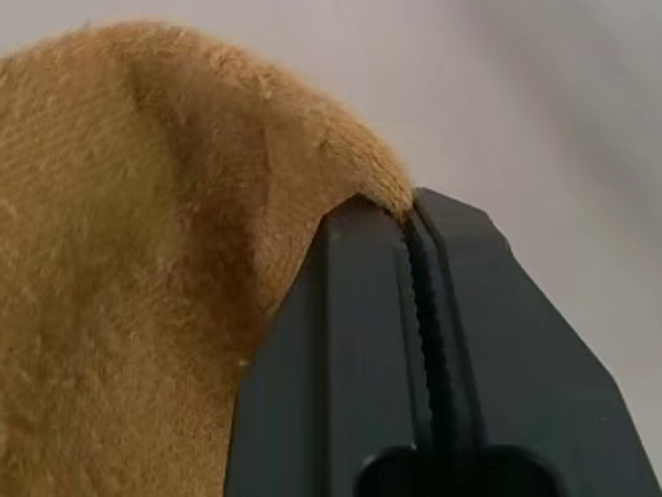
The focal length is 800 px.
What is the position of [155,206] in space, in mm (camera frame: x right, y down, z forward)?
(-23, -6, 104)

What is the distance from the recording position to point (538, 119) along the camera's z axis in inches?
7.46

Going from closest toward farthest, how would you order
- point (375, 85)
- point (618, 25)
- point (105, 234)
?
1. point (105, 234)
2. point (375, 85)
3. point (618, 25)

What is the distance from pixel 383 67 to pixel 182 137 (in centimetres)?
7.4

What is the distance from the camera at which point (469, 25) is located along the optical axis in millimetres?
189

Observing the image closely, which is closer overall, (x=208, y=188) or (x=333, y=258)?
(x=333, y=258)

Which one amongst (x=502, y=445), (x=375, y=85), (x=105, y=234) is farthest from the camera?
(x=375, y=85)

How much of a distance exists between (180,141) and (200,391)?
0.03m

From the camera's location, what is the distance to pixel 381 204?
0.09 meters

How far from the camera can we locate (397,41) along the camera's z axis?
0.17 meters

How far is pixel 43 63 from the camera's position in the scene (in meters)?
0.10

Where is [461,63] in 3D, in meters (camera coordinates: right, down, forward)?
(0.030, -0.043, 0.182)

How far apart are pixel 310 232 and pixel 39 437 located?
3.9 centimetres

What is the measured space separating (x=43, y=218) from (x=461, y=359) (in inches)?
2.18

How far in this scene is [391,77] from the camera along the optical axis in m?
0.17

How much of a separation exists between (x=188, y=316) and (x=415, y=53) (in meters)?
0.10

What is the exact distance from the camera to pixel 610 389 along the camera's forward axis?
0.07 m

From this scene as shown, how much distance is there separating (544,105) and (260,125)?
11.5 cm

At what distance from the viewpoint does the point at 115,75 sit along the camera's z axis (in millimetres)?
107

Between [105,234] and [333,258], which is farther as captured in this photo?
[105,234]

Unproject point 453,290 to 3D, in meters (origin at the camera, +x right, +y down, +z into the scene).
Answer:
(0.011, 0.004, 0.072)

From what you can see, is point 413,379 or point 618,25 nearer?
point 413,379

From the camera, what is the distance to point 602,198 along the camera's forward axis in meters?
0.19
